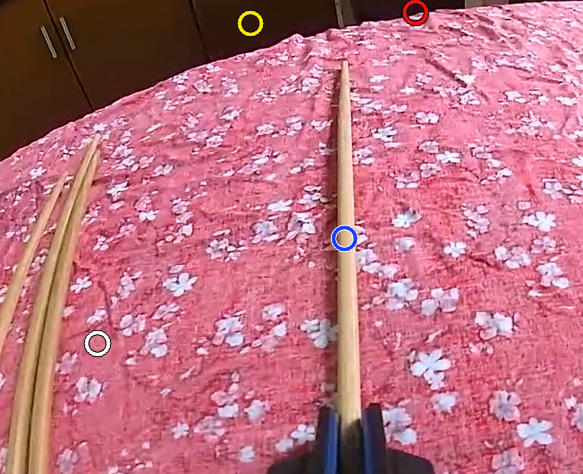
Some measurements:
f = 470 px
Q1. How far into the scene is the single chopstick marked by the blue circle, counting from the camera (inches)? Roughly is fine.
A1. I'd estimate 7 inches.

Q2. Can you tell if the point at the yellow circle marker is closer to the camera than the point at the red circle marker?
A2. Nope.

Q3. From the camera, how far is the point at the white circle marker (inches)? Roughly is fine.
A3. Roughly 7 inches.

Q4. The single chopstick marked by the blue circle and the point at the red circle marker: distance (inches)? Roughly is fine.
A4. Around 37 inches.

